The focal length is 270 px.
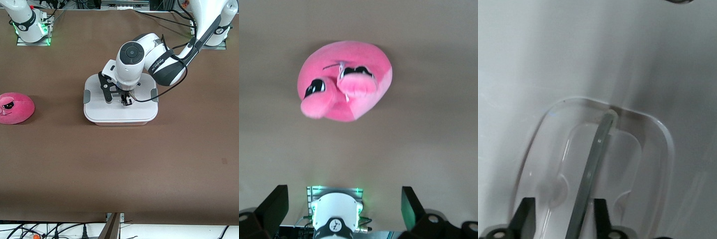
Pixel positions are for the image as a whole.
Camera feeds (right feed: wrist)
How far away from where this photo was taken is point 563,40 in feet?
0.673

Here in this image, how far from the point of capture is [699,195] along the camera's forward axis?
0.225 meters

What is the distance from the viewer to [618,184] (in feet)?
0.711

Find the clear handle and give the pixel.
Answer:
(589,172)

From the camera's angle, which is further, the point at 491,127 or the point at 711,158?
the point at 711,158

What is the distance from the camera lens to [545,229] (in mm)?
205

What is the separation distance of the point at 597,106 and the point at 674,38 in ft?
0.273

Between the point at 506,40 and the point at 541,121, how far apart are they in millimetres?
66

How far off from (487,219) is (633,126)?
0.434 feet

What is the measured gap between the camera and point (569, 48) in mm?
206

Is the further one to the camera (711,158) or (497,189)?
(711,158)

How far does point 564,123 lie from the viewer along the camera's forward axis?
0.208 metres

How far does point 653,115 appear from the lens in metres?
0.219

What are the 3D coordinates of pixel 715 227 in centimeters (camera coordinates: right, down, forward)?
(9.4, 8.7, 22.4)

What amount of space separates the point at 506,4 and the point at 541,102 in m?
0.078

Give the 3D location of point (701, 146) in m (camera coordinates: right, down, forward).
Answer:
(0.084, 0.021, 0.226)

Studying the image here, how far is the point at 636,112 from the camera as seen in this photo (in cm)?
21.7
